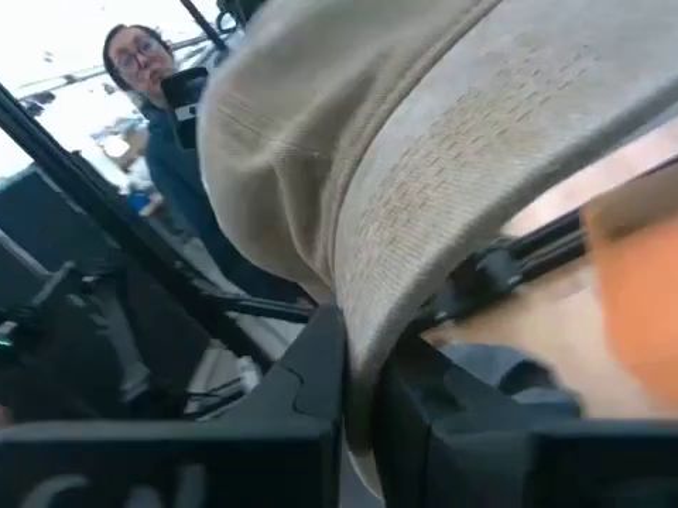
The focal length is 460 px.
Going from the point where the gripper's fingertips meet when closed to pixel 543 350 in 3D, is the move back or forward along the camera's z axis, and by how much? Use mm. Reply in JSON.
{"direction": "forward", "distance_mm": 425}

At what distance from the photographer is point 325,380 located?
0.07 meters

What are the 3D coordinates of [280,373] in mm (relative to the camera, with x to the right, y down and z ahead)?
(-9, 18, 70)

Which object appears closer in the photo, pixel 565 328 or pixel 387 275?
pixel 387 275

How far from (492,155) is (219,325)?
703 mm

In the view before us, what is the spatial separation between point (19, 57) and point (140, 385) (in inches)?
125.09

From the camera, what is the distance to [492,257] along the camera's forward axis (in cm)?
66.1

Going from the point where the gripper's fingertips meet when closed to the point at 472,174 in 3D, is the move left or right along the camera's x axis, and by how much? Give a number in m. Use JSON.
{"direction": "right", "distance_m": 0.020}

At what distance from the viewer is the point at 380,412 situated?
0.09m

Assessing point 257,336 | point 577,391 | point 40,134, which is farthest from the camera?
point 257,336

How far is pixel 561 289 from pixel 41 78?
3605mm

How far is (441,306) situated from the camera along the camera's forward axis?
67.7 centimetres

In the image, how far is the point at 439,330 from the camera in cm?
67.4

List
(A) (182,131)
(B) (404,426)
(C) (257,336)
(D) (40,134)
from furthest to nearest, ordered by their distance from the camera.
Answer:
(C) (257,336)
(D) (40,134)
(A) (182,131)
(B) (404,426)

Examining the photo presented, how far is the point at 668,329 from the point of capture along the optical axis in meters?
0.46

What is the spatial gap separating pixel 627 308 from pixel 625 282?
4.8cm

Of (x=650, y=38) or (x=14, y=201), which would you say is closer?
(x=650, y=38)

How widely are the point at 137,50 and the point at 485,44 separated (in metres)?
1.32

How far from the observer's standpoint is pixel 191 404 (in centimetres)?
89.3

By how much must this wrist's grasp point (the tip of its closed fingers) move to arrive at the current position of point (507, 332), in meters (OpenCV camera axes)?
(0.208, 0.080, 0.481)

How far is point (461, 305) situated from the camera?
654 mm

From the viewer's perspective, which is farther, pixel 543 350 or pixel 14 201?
pixel 14 201

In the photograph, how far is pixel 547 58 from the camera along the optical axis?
3.15 inches

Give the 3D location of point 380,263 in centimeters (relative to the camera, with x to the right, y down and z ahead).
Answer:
(0.8, 0.2, 8.7)

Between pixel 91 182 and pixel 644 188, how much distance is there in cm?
71.9

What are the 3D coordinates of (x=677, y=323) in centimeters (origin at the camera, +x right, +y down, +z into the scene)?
(32.2, 6.7, 45.8)

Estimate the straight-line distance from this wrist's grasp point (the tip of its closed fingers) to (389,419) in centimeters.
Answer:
3.2
